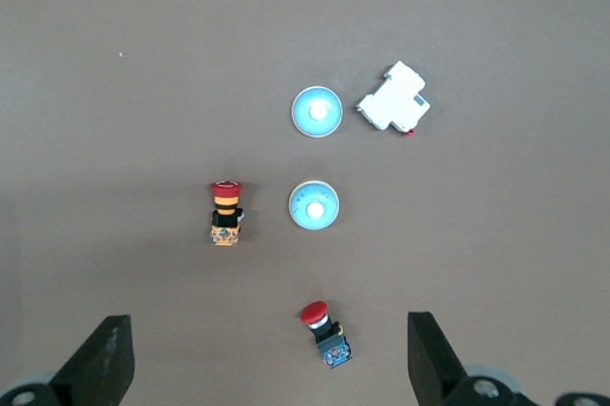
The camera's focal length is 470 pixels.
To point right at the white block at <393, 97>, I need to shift 0.13 m to the right and 0.08 m up.
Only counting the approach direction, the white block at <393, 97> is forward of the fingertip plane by 0.41 m.
